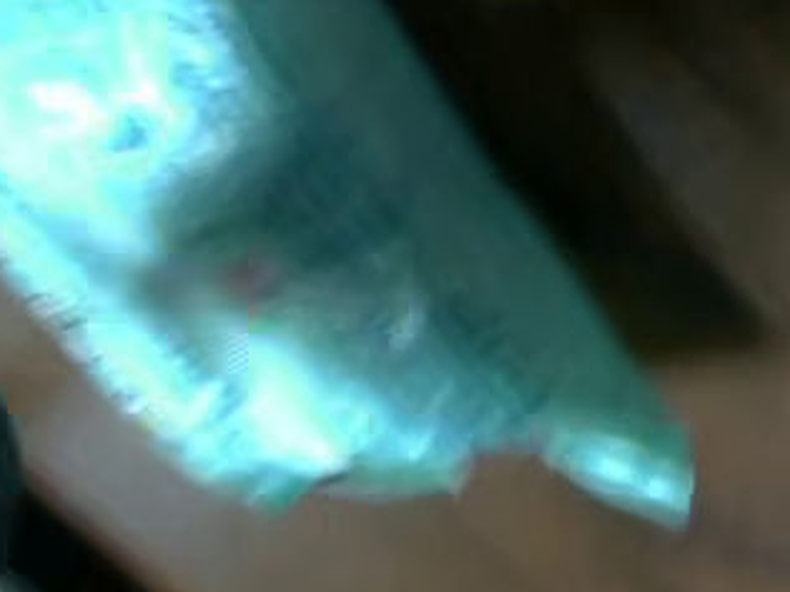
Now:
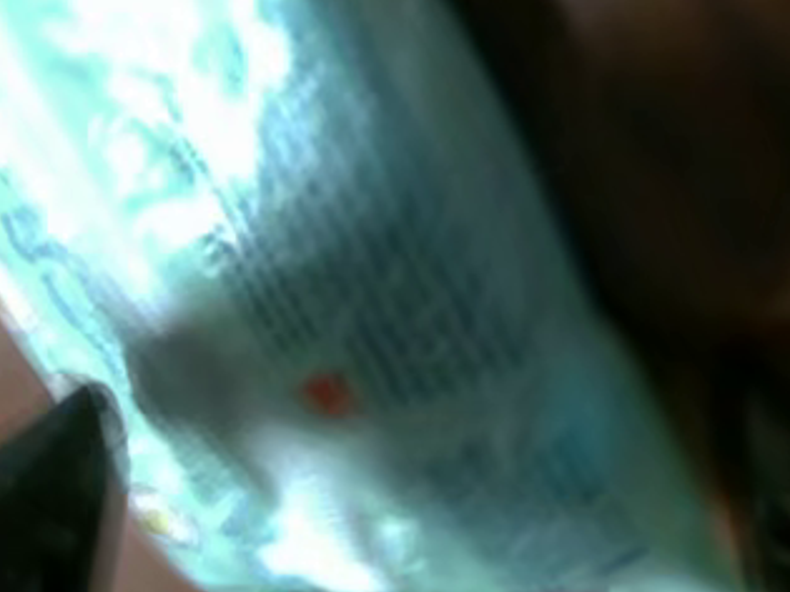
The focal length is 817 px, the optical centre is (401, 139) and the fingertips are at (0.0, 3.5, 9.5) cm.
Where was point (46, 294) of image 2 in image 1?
[21, 221]
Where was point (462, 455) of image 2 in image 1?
[362, 315]
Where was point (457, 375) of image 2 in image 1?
[350, 243]
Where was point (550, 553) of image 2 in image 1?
[465, 404]
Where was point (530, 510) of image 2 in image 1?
[442, 366]
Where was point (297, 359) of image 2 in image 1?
[218, 246]
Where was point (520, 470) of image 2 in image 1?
[426, 328]
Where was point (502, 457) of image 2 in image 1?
[399, 315]
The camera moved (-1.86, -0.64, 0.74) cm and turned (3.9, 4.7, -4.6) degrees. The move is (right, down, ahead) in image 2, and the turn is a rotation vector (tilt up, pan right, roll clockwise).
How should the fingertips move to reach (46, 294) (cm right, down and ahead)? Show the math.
Match in image 1: (21, 221)
Lens distortion: small
With the camera's turn undone = (21, 221) rotated by (-3.9, -4.7, 4.6) degrees = (-76, 247)
Shift in x = -76 - 46 = -122 px
Pixels from centre = -76 - 401 = -477 px
Depth = (focal length * move right - pixels from centre * move ahead) / shift = (817 * (-1.86) - (-477) * 0.74) / (-122) = (-1519.62 - (-352.98)) / (-122) = -1166.64 / (-122) = 9.6 cm
Right of the camera = (x - centre x) * depth / focal length = (46 - 401) * 9.6 / 817 = -4.2 cm
Down from the camera = (y - centre y) * depth / focal length = (294 - 139) * 9.6 / 817 = 1.8 cm
From the fingertips = (right, down, depth) - fingertips = (-4.2, 1.8, 9.6) - (0.0, 3.5, 9.5) = (-4.2, -1.7, 0.1) cm
Would the fingertips close on that exact spot? maybe
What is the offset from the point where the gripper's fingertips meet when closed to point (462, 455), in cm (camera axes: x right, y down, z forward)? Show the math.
Match in image 1: (362, 315)
Lens distortion: small
With the camera's turn undone = (362, 315) rotated by (-3.9, -4.7, 4.6) degrees = (277, 369)
Shift in x = 277 - 462 = -185 px
Pixels from centre = 277 - 401 = -124 px
Depth = (focal length * move right - pixels from centre * move ahead) / shift = (817 * (-1.86) - (-124) * 0.74) / (-185) = (-1519.62 - (-91.76)) / (-185) = -1427.86 / (-185) = 7.7 cm
Right of the camera = (x - centre x) * depth / focal length = (462 - 401) * 7.7 / 817 = 0.6 cm
Down from the camera = (y - centre y) * depth / focal length = (455 - 139) * 7.7 / 817 = 3.0 cm
From the fingertips = (right, down, depth) - fingertips = (0.6, 3.0, 7.7) - (0.0, 3.5, 9.5) = (0.6, -0.5, -1.8) cm
Would the fingertips close on that exact spot? maybe
